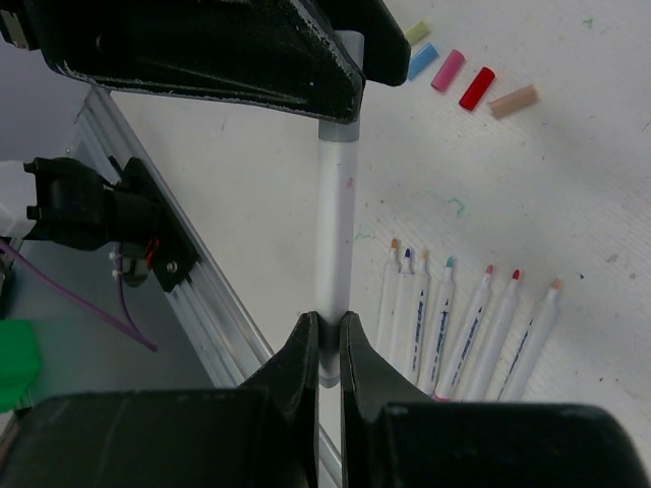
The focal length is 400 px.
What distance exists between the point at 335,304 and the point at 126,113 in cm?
59.8

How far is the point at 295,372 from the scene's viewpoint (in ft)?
0.295

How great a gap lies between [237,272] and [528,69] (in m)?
0.333

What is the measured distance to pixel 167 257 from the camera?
0.500 meters

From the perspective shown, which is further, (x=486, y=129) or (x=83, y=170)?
(x=83, y=170)

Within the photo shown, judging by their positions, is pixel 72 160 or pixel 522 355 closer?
pixel 522 355

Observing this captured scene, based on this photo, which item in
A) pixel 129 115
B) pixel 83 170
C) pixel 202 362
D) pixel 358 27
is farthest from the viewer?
pixel 129 115

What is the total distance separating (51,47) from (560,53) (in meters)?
0.300

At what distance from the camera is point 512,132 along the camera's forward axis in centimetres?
28.9

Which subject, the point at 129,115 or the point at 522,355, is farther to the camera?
the point at 129,115

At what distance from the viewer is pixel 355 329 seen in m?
0.123

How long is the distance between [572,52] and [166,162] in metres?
0.466

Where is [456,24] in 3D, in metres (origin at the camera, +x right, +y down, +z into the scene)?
(0.098, -0.180, 0.316)

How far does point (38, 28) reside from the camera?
10.1 cm

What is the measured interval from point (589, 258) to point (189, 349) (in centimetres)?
42.2

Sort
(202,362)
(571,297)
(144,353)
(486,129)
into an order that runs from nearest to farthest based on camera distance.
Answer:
1. (571,297)
2. (486,129)
3. (202,362)
4. (144,353)

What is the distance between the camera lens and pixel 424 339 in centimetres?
31.8

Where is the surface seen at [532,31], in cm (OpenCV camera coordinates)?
(14.3, -15.8, 28.4)

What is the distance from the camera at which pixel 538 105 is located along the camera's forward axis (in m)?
0.281

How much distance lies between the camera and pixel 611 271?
0.253 metres

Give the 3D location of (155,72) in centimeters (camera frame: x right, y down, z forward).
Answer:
(-4.9, -4.8, 10.8)

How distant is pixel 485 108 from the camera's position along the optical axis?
0.988ft
